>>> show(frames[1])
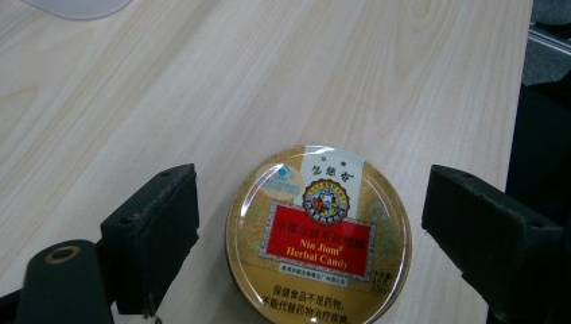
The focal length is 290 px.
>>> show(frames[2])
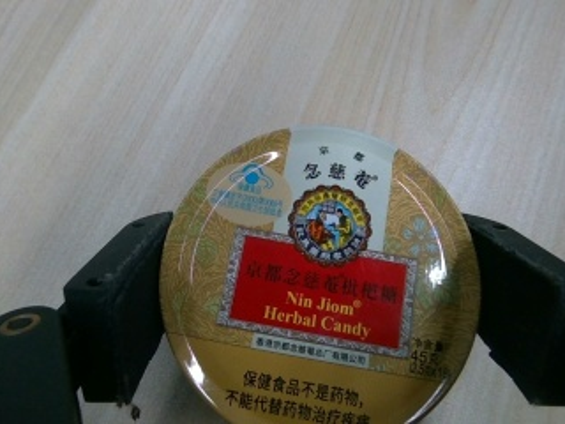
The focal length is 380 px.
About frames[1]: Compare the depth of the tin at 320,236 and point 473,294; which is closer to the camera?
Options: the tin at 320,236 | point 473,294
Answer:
the tin at 320,236
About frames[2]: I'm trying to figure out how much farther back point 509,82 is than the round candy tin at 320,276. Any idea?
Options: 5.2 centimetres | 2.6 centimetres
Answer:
5.2 centimetres
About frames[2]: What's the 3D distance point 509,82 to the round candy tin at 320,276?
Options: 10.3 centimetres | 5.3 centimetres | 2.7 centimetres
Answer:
10.3 centimetres
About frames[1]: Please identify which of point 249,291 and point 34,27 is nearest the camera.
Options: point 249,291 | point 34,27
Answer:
point 249,291
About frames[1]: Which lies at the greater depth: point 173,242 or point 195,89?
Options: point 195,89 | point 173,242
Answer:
point 195,89
